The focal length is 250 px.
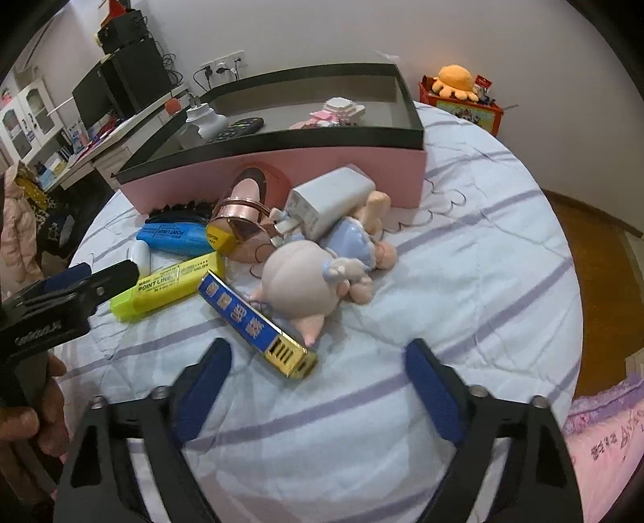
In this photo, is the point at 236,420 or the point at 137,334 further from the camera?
the point at 137,334

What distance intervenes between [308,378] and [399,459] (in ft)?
0.191

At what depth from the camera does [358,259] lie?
0.123 metres

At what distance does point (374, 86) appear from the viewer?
0.834 ft

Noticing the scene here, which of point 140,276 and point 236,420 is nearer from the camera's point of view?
point 236,420

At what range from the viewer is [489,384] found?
9.2 centimetres

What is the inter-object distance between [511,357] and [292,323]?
0.116m

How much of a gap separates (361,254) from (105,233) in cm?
29.9

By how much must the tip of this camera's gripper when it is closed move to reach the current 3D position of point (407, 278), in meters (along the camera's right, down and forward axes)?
(0.049, -0.035, 0.002)

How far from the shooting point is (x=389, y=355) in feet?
0.363

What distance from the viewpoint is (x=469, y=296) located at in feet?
0.387

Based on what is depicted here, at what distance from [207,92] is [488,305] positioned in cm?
42.8

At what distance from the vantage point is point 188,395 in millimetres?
69

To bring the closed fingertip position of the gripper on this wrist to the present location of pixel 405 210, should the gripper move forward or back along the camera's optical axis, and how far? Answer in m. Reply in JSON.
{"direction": "forward", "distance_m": 0.029}

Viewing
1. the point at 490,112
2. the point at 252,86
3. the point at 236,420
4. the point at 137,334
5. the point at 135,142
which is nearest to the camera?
the point at 236,420

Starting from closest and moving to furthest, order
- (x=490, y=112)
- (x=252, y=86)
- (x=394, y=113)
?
(x=394, y=113), (x=252, y=86), (x=490, y=112)

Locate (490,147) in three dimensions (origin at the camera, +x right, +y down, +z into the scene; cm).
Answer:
(18.2, -13.6, 18.8)

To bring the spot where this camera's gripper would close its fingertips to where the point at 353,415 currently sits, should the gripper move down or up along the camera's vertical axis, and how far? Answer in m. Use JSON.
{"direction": "down", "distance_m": 0.026}

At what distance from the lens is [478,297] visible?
0.116 m

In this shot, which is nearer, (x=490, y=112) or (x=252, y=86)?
(x=252, y=86)

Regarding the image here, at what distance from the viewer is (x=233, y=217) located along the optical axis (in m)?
0.131

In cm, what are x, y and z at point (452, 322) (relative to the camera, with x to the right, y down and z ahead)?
(6.9, 2.4, 11.3)

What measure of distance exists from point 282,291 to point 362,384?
0.056 metres

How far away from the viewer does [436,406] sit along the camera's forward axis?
0.074 metres

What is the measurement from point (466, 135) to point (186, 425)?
31.8cm

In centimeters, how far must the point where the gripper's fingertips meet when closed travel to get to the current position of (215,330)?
6.1

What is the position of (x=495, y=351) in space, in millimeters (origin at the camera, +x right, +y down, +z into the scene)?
(92, 39, 100)
